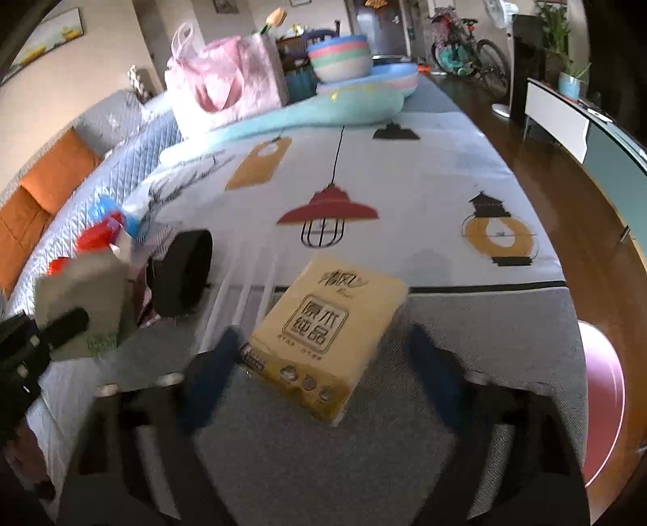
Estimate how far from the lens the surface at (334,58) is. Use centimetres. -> It's 31.1cm away.
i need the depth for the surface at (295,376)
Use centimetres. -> It's roughly 9.0cm from the lens.
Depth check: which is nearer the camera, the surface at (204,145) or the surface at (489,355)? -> Pretty sure it's the surface at (489,355).
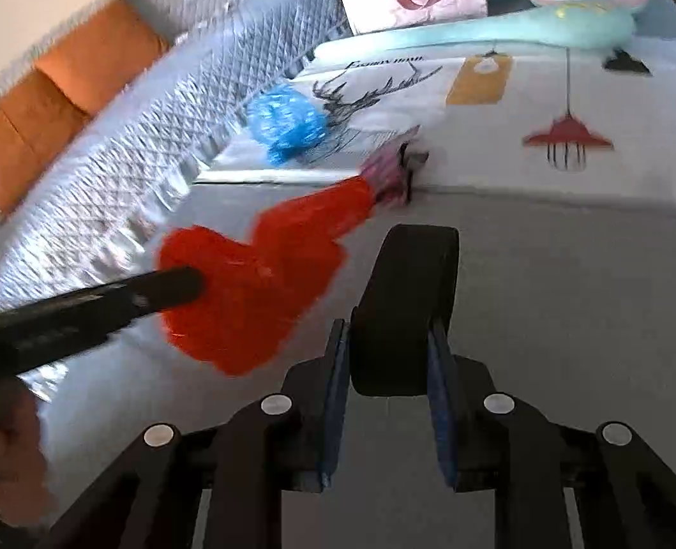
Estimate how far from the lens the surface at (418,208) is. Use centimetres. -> It's 28.0cm away.
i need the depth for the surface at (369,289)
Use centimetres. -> It's roughly 12.3cm from the lens.
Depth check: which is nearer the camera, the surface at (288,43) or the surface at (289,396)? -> Pretty sure it's the surface at (289,396).
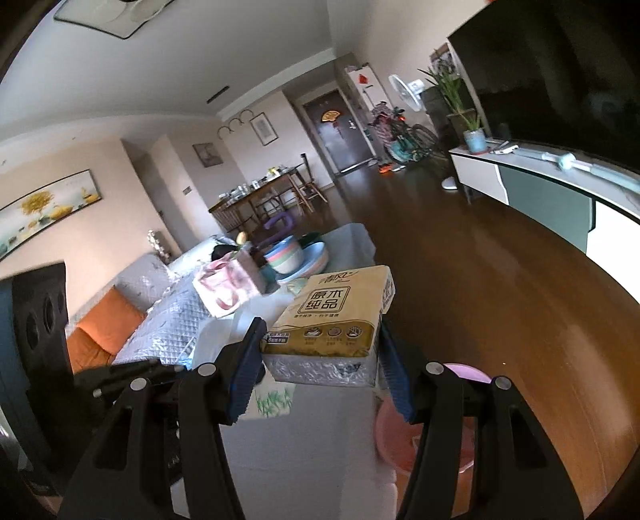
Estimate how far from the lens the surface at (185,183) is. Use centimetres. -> It's 315.0cm away.
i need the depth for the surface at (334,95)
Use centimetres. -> It's roughly 494.7cm from the lens.
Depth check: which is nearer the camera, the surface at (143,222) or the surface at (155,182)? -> Pretty sure it's the surface at (143,222).
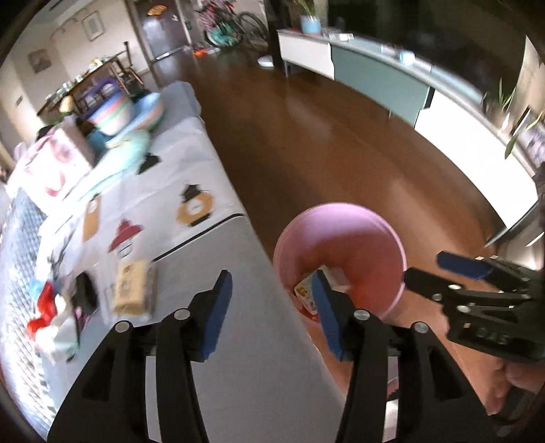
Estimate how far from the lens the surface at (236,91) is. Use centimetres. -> It's 133.5cm away.
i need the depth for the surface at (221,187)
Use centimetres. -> It's roughly 28.9cm from the lens.
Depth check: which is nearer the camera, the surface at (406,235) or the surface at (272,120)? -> Pretty sure it's the surface at (406,235).
